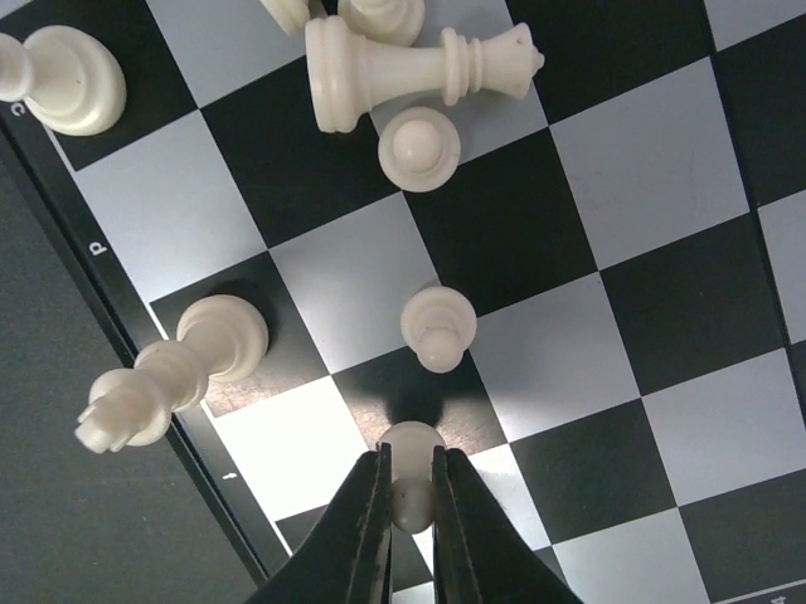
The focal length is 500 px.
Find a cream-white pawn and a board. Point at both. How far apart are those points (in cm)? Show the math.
Cream-white pawn: pixel (68, 81), depth ≈ 8.9 cm
Board: pixel (617, 223), depth ≈ 10.0 cm
Offset across the image ≈ 10.8 cm
Depth offset = 10.0 − 8.9 = 1.1 cm
Distance = √(offset across the image² + depth offset²) = √(10.8² + 1.1²) = 10.9 cm
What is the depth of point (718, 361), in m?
0.107
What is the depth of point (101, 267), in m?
0.110
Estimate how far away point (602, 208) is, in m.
0.100
